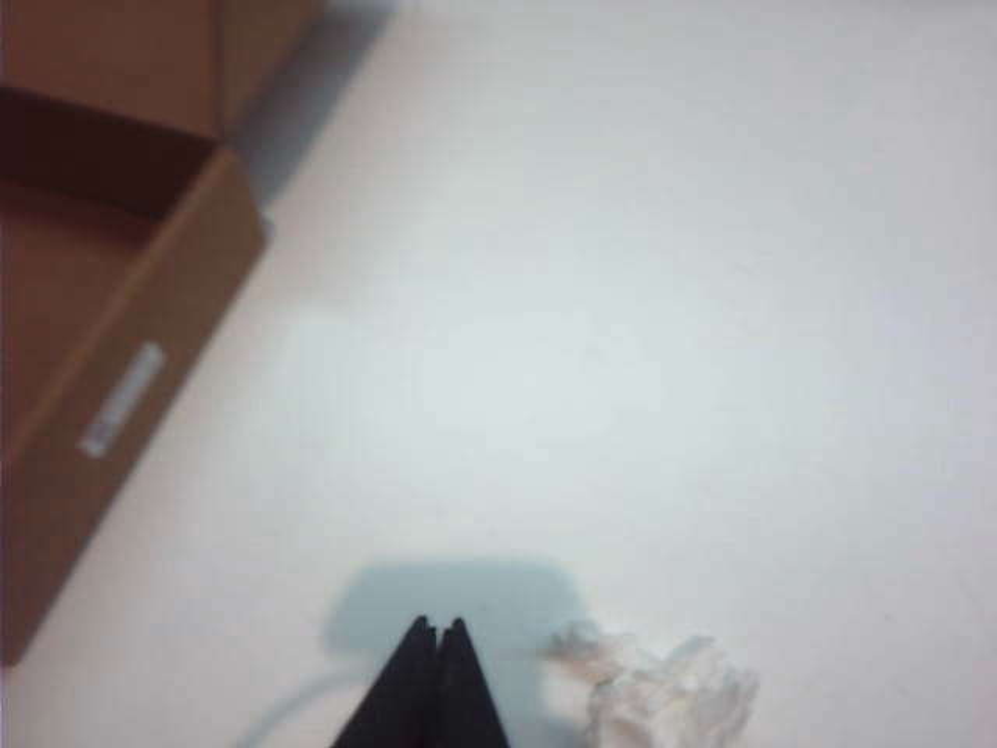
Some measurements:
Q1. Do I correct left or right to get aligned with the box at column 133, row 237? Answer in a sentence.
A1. I'm going with left.

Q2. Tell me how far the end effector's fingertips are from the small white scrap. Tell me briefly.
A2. 17.8 cm.

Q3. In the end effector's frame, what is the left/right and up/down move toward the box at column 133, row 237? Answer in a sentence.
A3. Move the gripper 16.2 cm left and 3.3 cm down.

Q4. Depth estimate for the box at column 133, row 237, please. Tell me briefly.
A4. Close to 31.6 cm.

